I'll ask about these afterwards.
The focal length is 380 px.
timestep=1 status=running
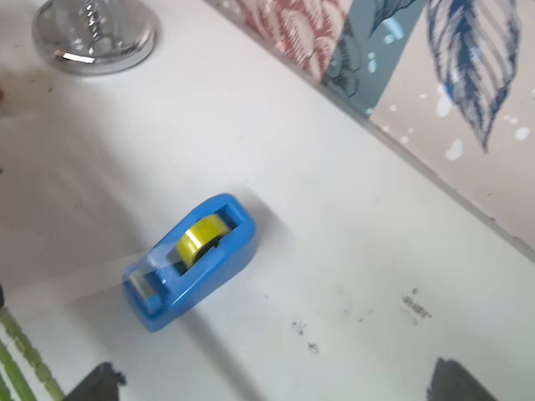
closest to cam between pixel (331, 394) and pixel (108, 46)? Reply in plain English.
Out of pixel (331, 394) and pixel (108, 46), closest to the camera is pixel (331, 394).

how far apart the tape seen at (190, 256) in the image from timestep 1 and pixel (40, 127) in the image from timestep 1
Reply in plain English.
The 3D distance between the tape seen at (190, 256) in the image from timestep 1 and pixel (40, 127) in the image from timestep 1 comes to 237 mm.

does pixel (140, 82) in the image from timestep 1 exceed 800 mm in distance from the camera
nope

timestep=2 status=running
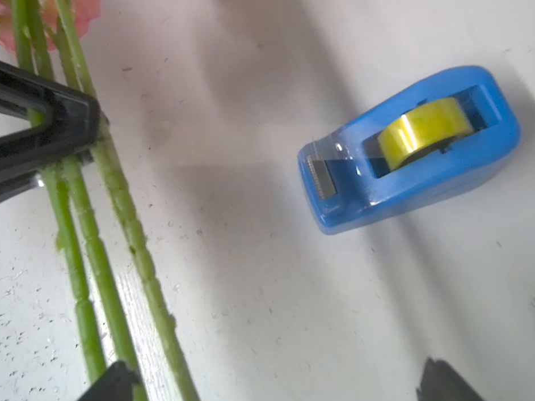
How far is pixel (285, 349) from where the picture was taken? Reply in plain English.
As far as I can tell, pixel (285, 349) is 238 mm from the camera.

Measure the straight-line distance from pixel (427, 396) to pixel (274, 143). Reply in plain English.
The real-world distance between pixel (427, 396) and pixel (274, 143) is approximately 188 mm.

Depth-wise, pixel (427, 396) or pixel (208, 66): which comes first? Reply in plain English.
Depth-wise, of pixel (427, 396) and pixel (208, 66), the nearer is pixel (427, 396).

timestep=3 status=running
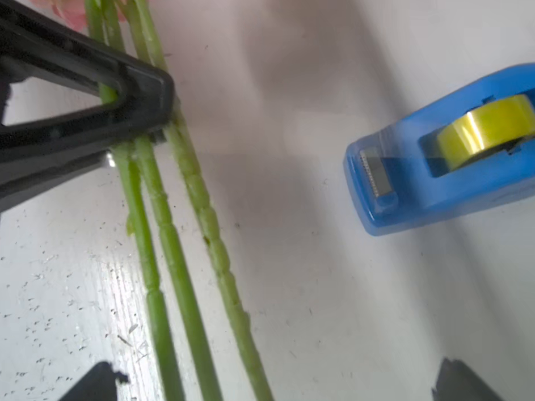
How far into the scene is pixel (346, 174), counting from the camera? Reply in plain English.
The image puts pixel (346, 174) at a depth of 234 mm.

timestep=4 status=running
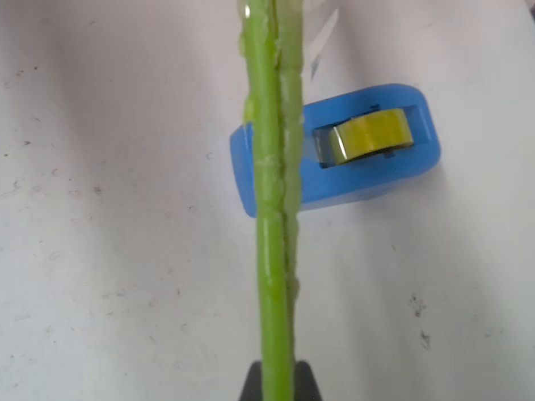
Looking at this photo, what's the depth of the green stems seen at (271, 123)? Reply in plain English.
The image puts the green stems seen at (271, 123) at a depth of 72 mm.

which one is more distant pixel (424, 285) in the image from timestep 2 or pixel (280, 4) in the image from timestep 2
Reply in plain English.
Of pixel (424, 285) in the image from timestep 2 and pixel (280, 4) in the image from timestep 2, the one farther from the camera is pixel (280, 4) in the image from timestep 2.

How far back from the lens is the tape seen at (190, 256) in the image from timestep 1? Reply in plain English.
The camera sees the tape seen at (190, 256) in the image from timestep 1 at a depth of 323 mm.

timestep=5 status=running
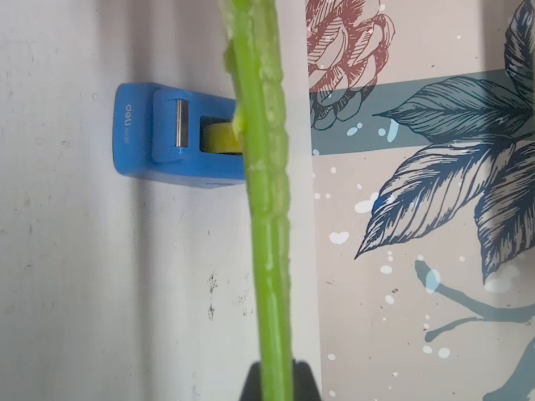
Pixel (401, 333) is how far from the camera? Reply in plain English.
The image puts pixel (401, 333) at a depth of 540 mm.

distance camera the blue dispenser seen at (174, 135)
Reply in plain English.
The blue dispenser seen at (174, 135) has a depth from the camera of 212 mm.

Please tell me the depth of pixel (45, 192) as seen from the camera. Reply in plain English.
The distance from the camera to pixel (45, 192) is 191 mm.

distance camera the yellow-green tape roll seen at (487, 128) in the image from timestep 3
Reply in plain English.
The depth of the yellow-green tape roll seen at (487, 128) in the image from timestep 3 is 173 mm.

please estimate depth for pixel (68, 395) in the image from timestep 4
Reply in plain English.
The distance from the camera to pixel (68, 395) in the image from timestep 4 is 190 mm.

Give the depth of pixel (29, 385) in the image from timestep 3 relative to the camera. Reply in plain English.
Pixel (29, 385) in the image from timestep 3 lies at roughly 256 mm from the camera.

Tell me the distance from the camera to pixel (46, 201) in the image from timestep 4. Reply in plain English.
Pixel (46, 201) in the image from timestep 4 has a depth from the camera of 198 mm.

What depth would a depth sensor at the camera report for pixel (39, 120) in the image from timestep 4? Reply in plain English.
The image puts pixel (39, 120) in the image from timestep 4 at a depth of 202 mm.

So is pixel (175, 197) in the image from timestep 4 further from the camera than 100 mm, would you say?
yep

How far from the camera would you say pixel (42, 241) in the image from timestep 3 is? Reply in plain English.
Pixel (42, 241) in the image from timestep 3 appears at a camera distance of 275 mm.

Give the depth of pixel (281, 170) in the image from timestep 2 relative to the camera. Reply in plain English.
The image puts pixel (281, 170) in the image from timestep 2 at a depth of 259 mm.

